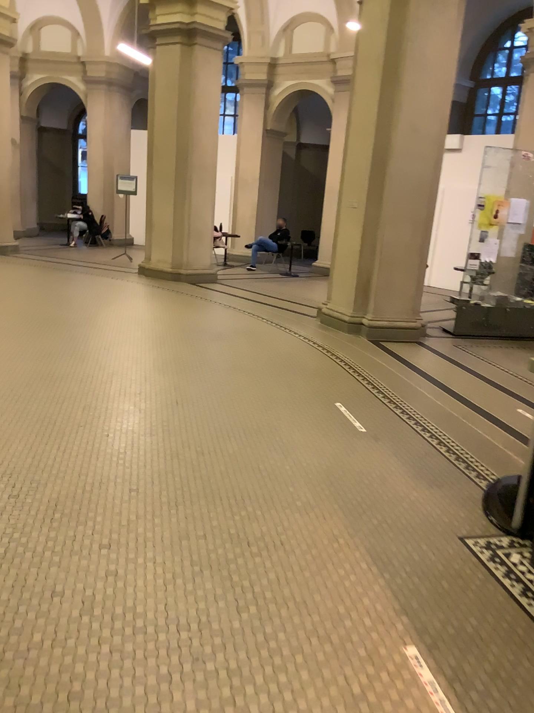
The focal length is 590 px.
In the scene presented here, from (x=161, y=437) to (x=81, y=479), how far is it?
714 millimetres

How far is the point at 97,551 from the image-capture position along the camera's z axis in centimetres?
258

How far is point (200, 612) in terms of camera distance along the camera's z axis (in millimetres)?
2264

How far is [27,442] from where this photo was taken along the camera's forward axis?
11.7 feet

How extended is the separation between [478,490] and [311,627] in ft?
5.56

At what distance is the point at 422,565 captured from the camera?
8.82 feet

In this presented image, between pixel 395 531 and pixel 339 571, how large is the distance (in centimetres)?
48

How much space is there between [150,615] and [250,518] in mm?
832

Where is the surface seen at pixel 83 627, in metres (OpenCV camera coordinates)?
(-0.66, 1.00, 2.14)

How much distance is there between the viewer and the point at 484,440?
426 cm

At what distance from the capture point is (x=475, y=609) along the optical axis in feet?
7.93

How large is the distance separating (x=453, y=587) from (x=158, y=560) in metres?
1.27

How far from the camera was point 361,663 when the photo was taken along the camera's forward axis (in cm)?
208

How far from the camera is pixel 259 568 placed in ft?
8.42

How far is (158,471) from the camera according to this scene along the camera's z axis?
3.36m

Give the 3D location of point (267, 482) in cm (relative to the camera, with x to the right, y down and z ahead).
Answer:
(1, 75, 335)

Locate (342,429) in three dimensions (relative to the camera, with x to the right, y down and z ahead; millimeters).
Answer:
(544, 572, 4230)
